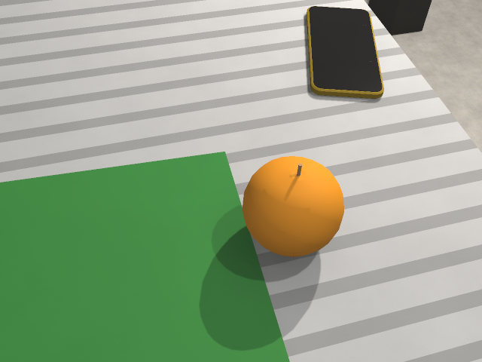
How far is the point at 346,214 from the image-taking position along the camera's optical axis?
48.7 cm

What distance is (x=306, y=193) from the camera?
0.410 meters

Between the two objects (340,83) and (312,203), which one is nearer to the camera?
(312,203)

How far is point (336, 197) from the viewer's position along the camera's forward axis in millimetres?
421

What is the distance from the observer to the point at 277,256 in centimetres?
45.6

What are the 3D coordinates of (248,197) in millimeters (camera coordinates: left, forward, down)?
(-6, 427, 12)

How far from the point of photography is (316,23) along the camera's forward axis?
2.139ft

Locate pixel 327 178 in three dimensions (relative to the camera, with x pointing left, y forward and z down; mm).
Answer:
(-61, 424, -2)

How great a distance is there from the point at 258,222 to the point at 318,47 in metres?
0.273

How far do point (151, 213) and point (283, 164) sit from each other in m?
0.119

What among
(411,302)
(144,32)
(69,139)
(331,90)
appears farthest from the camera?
(144,32)

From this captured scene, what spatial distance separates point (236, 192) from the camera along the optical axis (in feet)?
1.624

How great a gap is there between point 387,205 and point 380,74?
165 millimetres

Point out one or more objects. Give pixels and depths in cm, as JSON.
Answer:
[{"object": "phone", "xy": [343, 53], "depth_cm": 61.9}]

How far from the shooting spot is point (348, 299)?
435mm

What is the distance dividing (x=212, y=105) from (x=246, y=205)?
166 millimetres

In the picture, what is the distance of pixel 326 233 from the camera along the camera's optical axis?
41.9 cm

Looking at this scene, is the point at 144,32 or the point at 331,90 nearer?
the point at 331,90
